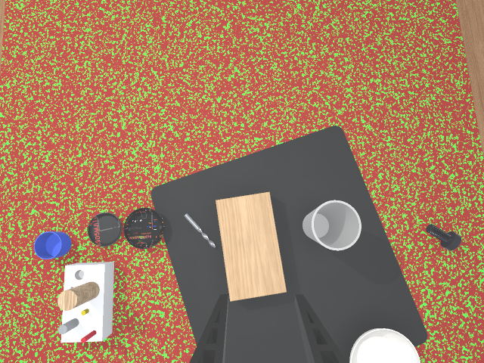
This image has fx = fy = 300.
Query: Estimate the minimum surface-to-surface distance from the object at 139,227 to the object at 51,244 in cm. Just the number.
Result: 9.4
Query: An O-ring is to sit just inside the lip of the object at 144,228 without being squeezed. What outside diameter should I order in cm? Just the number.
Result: 6.5
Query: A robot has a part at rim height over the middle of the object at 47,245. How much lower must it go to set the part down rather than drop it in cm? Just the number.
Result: 2.7
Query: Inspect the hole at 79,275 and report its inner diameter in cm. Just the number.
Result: 1.5
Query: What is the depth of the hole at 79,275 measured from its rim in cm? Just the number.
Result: 1.2
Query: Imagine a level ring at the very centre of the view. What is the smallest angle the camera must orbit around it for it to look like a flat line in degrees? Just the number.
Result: 81
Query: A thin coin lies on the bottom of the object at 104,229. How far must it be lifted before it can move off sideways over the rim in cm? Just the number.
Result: 0.7
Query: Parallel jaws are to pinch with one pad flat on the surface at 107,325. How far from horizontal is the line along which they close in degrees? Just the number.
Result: 0
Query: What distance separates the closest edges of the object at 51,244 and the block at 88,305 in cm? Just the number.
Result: 2.4
